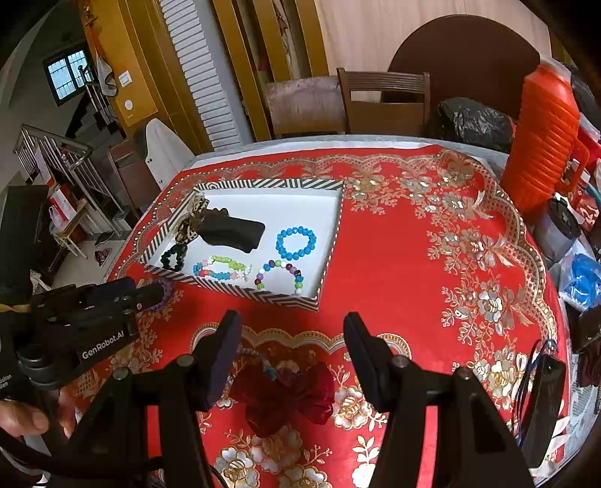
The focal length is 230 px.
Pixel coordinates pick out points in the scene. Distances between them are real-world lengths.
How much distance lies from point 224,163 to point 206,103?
0.686 meters

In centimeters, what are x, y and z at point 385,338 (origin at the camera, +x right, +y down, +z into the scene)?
(11.0, 9.5, 23.9)

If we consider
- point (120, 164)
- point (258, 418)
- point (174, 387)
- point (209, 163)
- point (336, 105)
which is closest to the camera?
point (174, 387)

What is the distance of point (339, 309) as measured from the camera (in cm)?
27.5

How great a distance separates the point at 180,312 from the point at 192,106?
1.153 metres

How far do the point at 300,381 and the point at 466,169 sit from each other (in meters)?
0.497

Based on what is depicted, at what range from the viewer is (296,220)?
383 millimetres

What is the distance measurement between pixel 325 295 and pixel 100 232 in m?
3.027

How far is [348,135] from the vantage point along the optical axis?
1.896 feet

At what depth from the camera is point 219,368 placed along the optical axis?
0.271 feet

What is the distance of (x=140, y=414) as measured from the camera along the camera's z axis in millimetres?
54

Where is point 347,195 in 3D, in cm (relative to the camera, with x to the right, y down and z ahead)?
(10.5, -11.3, 40.6)

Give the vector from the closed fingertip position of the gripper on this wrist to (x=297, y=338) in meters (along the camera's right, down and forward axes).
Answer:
(0.007, 0.061, 0.133)

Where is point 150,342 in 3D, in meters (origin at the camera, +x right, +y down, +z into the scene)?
(-0.216, 0.132, 0.289)

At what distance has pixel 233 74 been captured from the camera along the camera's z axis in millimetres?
937

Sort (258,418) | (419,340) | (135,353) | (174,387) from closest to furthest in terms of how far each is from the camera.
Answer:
(174,387)
(258,418)
(419,340)
(135,353)

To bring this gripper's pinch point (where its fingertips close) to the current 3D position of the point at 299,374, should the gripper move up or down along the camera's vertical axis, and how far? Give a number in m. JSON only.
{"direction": "down", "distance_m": 0.092}

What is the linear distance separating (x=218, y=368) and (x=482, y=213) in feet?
1.539

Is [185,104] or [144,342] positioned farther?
[185,104]

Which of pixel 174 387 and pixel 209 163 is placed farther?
pixel 209 163

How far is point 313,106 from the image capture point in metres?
0.863

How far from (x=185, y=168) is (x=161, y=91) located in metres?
0.669

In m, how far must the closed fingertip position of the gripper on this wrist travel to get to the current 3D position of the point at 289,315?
0.158

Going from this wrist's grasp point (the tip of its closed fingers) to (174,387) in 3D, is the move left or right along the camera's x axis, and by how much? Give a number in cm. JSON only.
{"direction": "left", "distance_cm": 4.1}

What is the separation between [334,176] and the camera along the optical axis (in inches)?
17.79

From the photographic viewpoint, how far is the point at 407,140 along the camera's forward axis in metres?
0.520

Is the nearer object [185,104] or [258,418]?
[258,418]
